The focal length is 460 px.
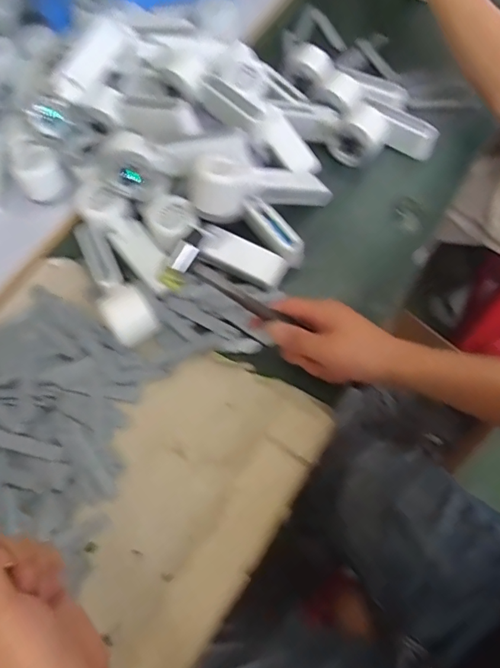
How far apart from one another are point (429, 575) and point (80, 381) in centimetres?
43.6

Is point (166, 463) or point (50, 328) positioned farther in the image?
point (50, 328)

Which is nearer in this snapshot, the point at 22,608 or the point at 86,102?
the point at 22,608

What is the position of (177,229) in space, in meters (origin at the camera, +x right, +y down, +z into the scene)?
(-0.084, -0.120, 0.532)

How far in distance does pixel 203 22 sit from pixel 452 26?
34.0 centimetres

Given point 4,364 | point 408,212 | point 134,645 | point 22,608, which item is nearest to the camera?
point 22,608

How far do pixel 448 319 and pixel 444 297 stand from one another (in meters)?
0.061

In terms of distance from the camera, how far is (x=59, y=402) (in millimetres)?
486

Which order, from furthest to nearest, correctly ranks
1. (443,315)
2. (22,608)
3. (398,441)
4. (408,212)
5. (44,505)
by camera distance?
(443,315) > (398,441) > (408,212) > (44,505) > (22,608)

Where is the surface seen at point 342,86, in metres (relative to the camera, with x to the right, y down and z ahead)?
(0.121, -0.324, 0.602)

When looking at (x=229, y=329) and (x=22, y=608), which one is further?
(x=229, y=329)

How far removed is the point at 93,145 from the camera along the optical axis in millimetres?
557

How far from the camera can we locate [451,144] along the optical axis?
0.599m

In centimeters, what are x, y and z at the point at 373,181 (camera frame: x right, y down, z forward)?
(15.9, -19.7, 59.2)

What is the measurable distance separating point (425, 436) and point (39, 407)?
88.4 centimetres

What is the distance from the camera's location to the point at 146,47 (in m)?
0.583

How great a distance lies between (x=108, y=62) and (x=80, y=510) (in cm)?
51.9

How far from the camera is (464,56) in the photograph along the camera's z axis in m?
0.569

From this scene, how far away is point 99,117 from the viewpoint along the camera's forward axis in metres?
0.553

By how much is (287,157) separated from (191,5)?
0.289 m

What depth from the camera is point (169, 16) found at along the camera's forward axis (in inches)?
25.86

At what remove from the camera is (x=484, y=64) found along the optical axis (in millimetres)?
555

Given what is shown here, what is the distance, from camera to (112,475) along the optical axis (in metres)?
0.458
